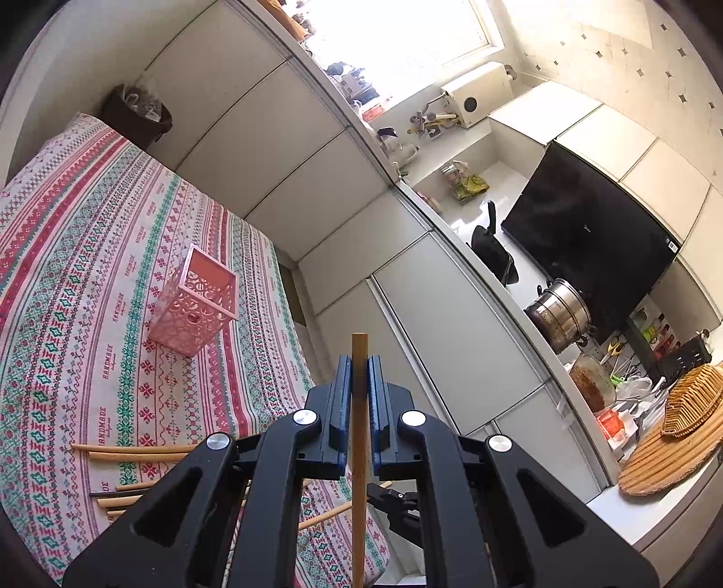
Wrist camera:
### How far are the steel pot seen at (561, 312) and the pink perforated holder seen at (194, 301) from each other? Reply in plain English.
My estimate is 1131 mm.

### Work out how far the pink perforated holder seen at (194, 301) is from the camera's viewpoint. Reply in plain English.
It's about 239 mm away.

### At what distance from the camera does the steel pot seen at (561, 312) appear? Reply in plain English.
876 mm.

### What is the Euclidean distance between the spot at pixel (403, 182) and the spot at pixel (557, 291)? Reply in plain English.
About 856 mm, straight-line.

